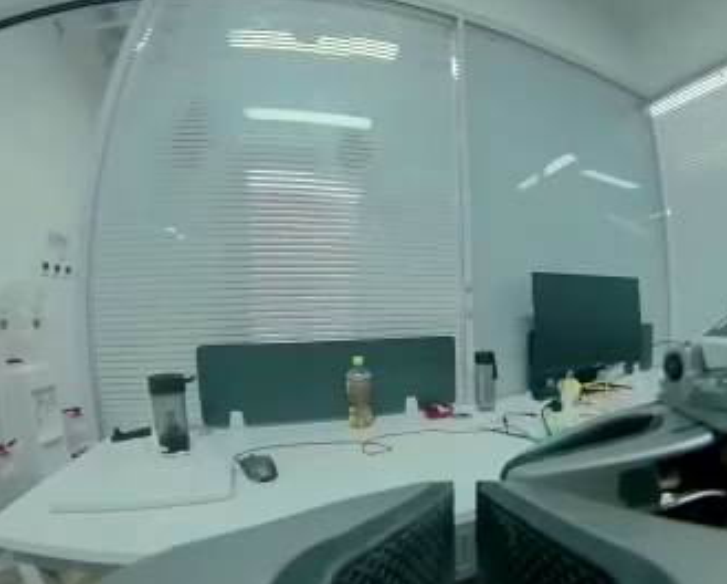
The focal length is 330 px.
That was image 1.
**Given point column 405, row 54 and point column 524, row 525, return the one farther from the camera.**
point column 405, row 54

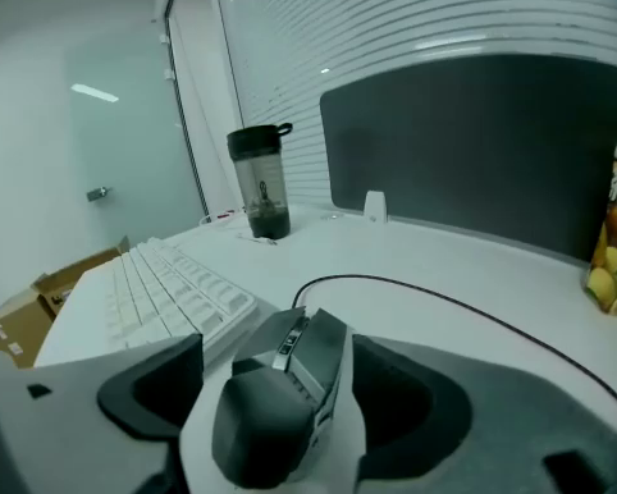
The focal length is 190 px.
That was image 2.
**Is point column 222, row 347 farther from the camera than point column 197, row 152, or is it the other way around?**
point column 197, row 152

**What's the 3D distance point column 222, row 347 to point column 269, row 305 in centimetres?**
6.7 cm

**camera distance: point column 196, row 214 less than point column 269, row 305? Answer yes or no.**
no

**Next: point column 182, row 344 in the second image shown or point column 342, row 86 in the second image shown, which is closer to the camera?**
point column 182, row 344 in the second image shown

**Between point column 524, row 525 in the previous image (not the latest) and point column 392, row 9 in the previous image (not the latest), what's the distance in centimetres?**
171.8 cm

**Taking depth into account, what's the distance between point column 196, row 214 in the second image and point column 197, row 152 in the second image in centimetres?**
52.1 cm

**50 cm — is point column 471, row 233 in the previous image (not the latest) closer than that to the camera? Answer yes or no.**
no

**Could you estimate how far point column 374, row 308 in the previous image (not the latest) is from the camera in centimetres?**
110.7 cm

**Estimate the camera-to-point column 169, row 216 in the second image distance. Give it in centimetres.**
129.4 cm

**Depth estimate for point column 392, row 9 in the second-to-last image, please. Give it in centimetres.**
122.2 cm

